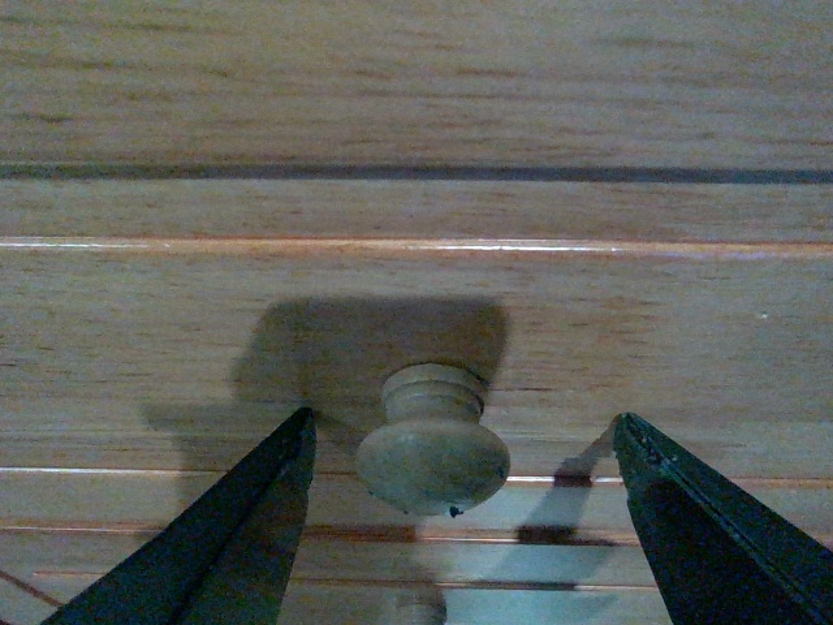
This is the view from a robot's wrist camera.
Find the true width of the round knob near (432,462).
roughly 2.1 cm
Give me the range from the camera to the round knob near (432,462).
roughly 7.7 cm
